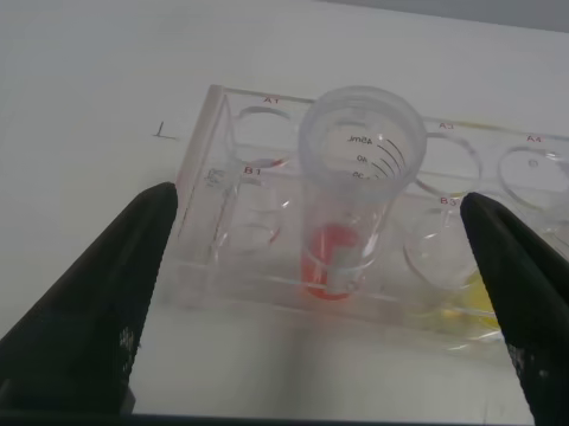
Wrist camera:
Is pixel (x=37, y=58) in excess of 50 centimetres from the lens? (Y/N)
N
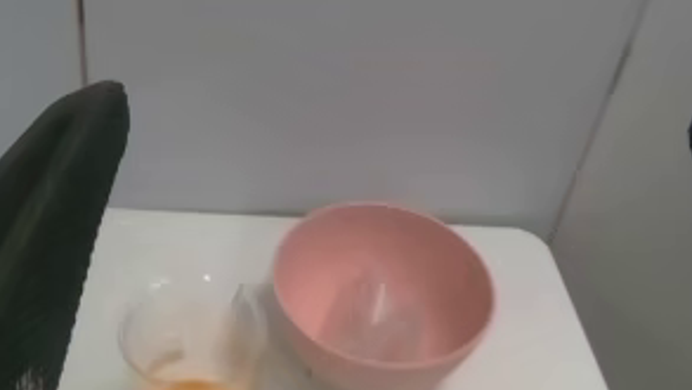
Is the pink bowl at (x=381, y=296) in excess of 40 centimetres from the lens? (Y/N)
Y
